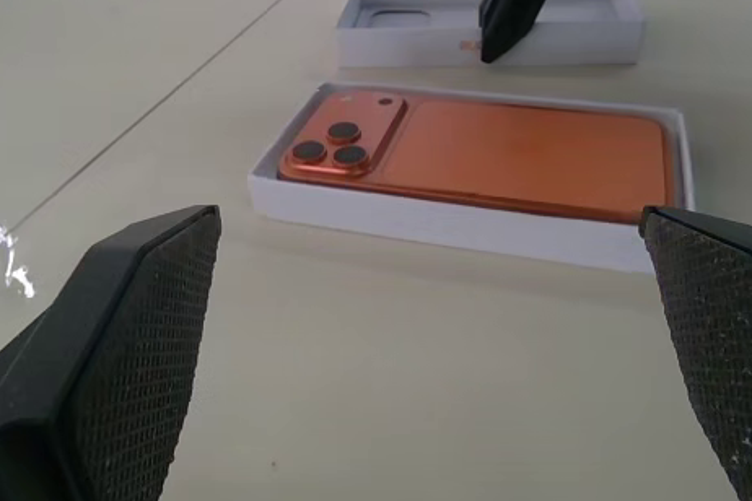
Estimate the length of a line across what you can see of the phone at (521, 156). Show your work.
True size ≈ 15.7 cm
Endpoints: (298, 133), (674, 173)
Size in pixels = √((674 − 298)² + (173 − 133)²) = 378 px
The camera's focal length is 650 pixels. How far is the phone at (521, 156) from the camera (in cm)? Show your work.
Depth = focal length × true size / size in pixels = 650 × 15.7 / 378 = 27.0 cm
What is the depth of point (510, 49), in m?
0.378
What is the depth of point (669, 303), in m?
0.093
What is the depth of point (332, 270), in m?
0.252
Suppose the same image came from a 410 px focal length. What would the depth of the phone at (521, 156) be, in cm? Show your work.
Depth = focal length × true size / size in pixels = 410 × 15.7 / 378 = 17.0 cm
